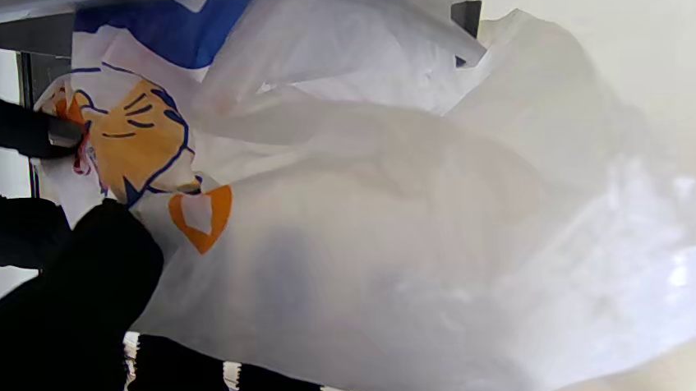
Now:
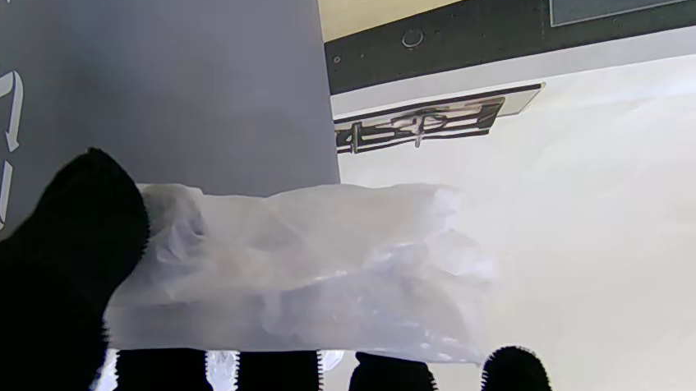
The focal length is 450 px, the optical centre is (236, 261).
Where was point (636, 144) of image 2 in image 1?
out of view
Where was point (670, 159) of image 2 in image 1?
out of view
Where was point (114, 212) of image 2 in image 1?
on the gripper
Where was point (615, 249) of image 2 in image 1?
out of view
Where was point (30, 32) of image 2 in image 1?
out of view
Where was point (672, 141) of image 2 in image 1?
out of view
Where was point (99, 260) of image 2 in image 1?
on the gripper
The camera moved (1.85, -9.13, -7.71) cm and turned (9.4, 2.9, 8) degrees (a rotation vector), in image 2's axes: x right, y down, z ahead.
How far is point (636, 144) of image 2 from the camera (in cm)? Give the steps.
In image 1: out of view, so can't triangulate
Depth by eye ≈ 40.9 cm
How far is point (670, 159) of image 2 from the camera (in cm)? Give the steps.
In image 1: out of view, so can't triangulate
Depth by eye ≈ 39.6 cm
